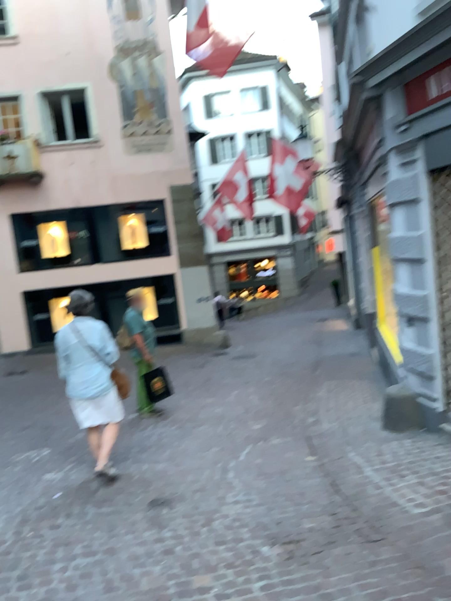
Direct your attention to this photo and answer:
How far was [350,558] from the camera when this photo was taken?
2617 millimetres

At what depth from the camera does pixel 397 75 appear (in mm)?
4090

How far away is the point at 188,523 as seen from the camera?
3.24m

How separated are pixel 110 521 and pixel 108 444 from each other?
0.92 metres

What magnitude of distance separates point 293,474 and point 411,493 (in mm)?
856

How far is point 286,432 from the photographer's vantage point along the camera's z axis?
4637 mm

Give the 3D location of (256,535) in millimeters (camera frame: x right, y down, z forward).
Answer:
(191, 1459, 3027)

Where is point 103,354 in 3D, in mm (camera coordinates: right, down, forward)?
(-1048, 525, 4336)

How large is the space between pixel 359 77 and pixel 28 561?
456cm

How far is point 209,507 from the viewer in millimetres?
3443

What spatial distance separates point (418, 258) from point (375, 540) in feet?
8.63

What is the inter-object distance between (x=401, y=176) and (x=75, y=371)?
11.0 feet

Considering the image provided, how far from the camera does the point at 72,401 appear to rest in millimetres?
4289

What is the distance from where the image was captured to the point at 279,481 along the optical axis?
12.3 feet

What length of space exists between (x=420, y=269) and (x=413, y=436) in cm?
148

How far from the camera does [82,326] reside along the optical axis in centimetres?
431

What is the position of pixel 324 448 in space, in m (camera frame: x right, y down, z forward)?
(0.84, 1.31, 4.23)

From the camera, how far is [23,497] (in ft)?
13.9
